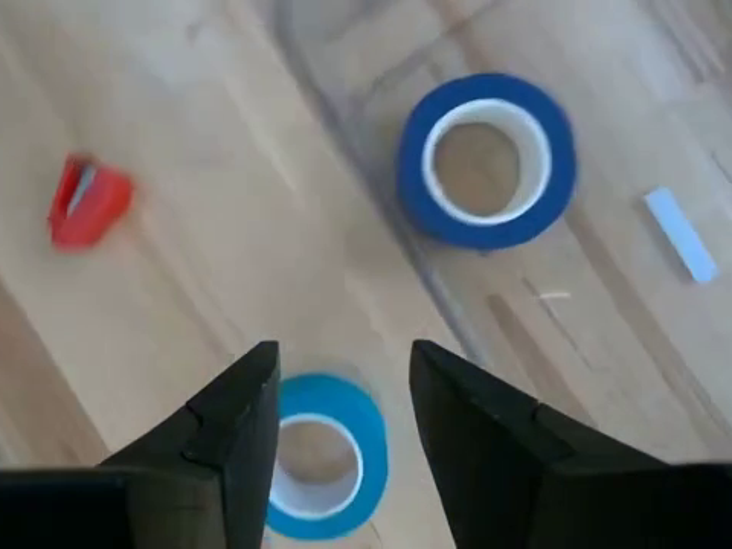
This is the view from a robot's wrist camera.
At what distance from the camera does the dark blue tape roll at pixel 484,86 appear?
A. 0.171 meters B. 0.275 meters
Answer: A.
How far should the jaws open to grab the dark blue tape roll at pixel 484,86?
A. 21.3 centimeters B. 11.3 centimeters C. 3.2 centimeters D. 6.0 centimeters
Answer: D.
